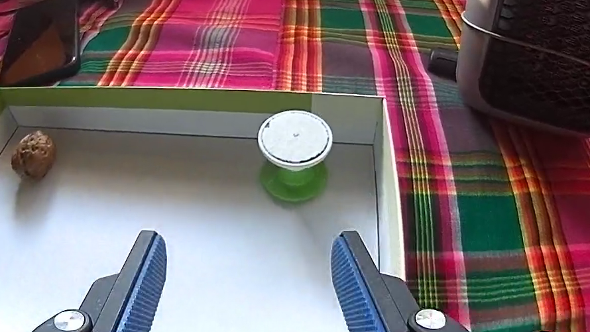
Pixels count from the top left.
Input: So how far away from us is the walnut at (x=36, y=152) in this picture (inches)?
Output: 8 in
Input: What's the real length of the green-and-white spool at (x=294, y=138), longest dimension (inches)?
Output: 2 in
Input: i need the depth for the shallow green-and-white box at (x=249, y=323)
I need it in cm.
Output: 16 cm
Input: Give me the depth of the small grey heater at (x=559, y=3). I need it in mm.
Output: 154 mm
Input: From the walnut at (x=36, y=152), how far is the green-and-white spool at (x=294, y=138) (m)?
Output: 0.14 m
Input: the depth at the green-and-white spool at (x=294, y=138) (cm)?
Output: 18 cm
